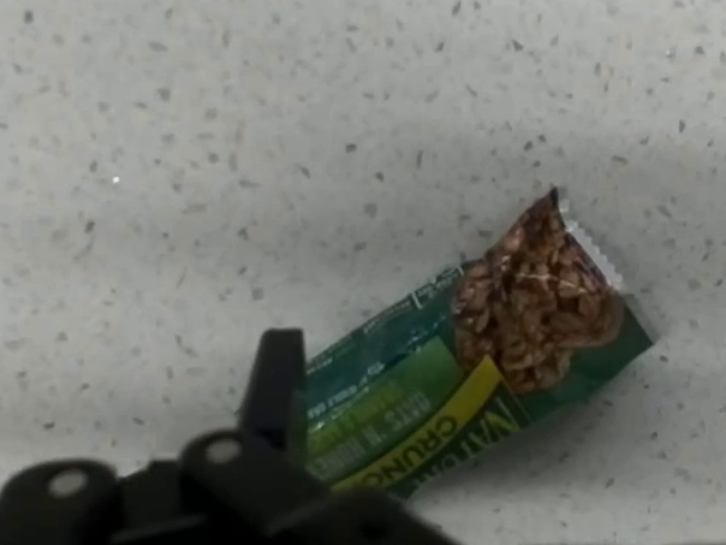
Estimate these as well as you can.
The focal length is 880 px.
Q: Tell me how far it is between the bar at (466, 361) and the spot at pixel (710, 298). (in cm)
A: 7.5
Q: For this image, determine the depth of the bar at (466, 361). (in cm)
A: 19.9
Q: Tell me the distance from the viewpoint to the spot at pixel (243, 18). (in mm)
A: 191
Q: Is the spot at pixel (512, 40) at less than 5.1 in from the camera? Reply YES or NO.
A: NO
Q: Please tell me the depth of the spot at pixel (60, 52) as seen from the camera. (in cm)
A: 18.8
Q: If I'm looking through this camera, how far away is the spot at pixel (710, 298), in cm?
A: 22.9
